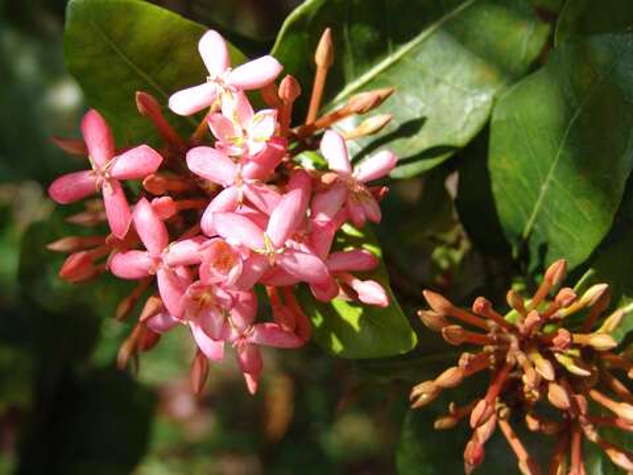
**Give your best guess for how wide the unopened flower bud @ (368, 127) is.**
A gripper closing on the unopened flower bud @ (368, 127) needs an opening of about 4 mm.

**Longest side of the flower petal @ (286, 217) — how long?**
The longest side of the flower petal @ (286, 217) is approximately 12 mm.

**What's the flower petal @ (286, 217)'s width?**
The span of the flower petal @ (286, 217) from edge to edge is 6 mm.

